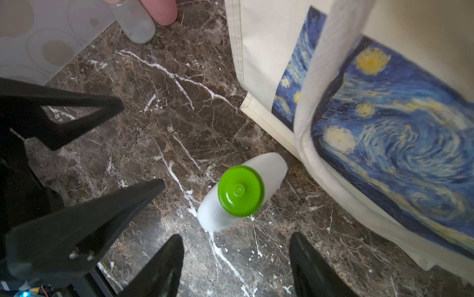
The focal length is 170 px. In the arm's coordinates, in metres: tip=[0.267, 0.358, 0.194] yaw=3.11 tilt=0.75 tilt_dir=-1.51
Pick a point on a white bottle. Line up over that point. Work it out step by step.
White bottle: at (249, 183)
Spot straight below the gripper: (246, 214)
Error right in the picture ~ 0.007 m
Error up in the picture ~ 0.030 m
Picture right, in the arm's axes = (cos(yaw), sin(yaw)) = (cos(3.11), sin(3.11)) = (-1.000, 0.032)
Picture up, in the arm's axes = (-sin(yaw), cos(yaw)) = (-0.032, -1.000)
Move = error right * picture right + error up * picture up = 0.007 * (-1.000, 0.032) + 0.030 * (-0.032, -1.000) = (-0.008, -0.030) m
New position = tip + move = (0.267, 0.358) + (-0.008, -0.030) = (0.259, 0.328) m
Length of the move = sqrt((-0.008)**2 + (-0.030)**2) = 0.031 m
Lined up before moving (within 0.02 m)? 0.031 >= 0.02, so no
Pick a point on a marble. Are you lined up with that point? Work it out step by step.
Marble: at (181, 133)
Spot straight below the gripper: (246, 214)
Error right in the picture ~ -0.121 m
Error up in the picture ~ 0.132 m
Picture right, in the arm's axes = (cos(yaw), sin(yaw)) = (cos(3.11), sin(3.11)) = (-1.000, 0.032)
Picture up, in the arm's axes = (-sin(yaw), cos(yaw)) = (-0.032, -1.000)
Move = error right * picture right + error up * picture up = -0.121 * (-1.000, 0.032) + 0.132 * (-0.032, -1.000) = (0.117, -0.136) m
New position = tip + move = (0.267, 0.358) + (0.117, -0.136) = (0.384, 0.222) m
Length of the move = sqrt(0.117**2 + (-0.136)**2) = 0.179 m
Lined up (within 0.02 m)? 0.179 >= 0.02, so no
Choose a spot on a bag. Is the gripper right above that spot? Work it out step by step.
Bag: at (381, 123)
Spot straight below the gripper: (246, 214)
Error right in the picture ~ 0.109 m
Error up in the picture ~ 0.075 m
Picture right, in the arm's axes = (cos(yaw), sin(yaw)) = (cos(3.11), sin(3.11)) = (-1.000, 0.032)
Picture up, in the arm's axes = (-sin(yaw), cos(yaw)) = (-0.032, -1.000)
Move = error right * picture right + error up * picture up = 0.109 * (-1.000, 0.032) + 0.075 * (-0.032, -1.000) = (-0.111, -0.072) m
New position = tip + move = (0.267, 0.358) + (-0.111, -0.072) = (0.156, 0.286) m
Length of the move = sqrt((-0.111)**2 + (-0.072)**2) = 0.132 m
Lined up (within 0.02 m)? 0.132 >= 0.02, so no
